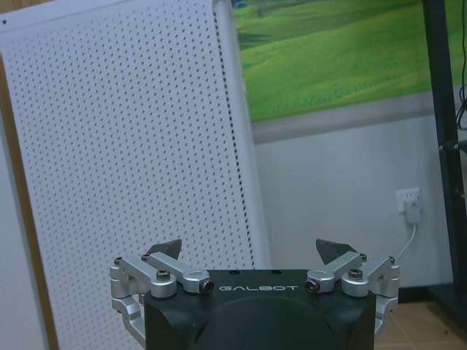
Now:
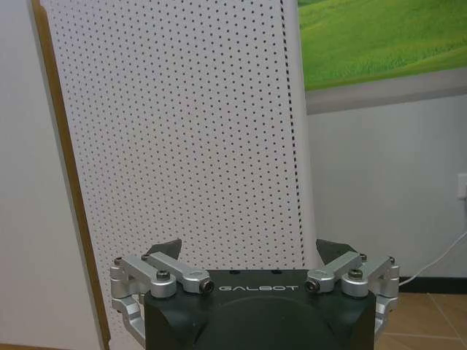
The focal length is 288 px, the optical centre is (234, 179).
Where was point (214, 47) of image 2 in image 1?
[163, 90]
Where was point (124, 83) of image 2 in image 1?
[80, 125]
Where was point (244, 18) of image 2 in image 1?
[187, 65]
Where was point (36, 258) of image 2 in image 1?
out of view
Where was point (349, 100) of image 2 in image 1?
[296, 130]
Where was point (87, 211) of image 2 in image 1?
[44, 250]
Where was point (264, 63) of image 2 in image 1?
[208, 103]
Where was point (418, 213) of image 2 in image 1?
[368, 228]
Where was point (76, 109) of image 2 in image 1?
[32, 151]
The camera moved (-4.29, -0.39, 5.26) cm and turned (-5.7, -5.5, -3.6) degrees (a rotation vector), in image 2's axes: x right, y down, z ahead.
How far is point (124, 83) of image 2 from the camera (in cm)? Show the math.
Same point in image 1: (80, 125)
Lens distortion: small
Corrected for the turn = (80, 125) rotated by (5.7, 5.5, 3.6) degrees = (115, 89)
Shift in x = 115 - 124 = -9 px, too small to triangulate
Depth by eye: about 61.9 cm
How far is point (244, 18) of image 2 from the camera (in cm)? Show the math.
Same point in image 1: (187, 65)
Lens distortion: small
Corrected for the turn = (187, 65) rotated by (5.7, 5.5, 3.6) degrees = (222, 30)
Shift in x = 222 - 244 = -22 px
Pixels from centre = 222 - 234 = -12 px
Depth = (focal length * move right - pixels from centre * move ahead) / shift = (288 * (-4.29) - (-12) * 5.26) / (-22) = (-1235.52 - (-63.12)) / (-22) = -1172.4 / (-22) = 53.3 cm
